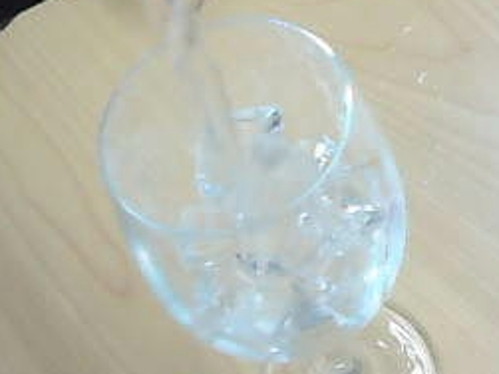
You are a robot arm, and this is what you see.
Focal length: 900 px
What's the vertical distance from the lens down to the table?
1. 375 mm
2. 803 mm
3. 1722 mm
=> 1.
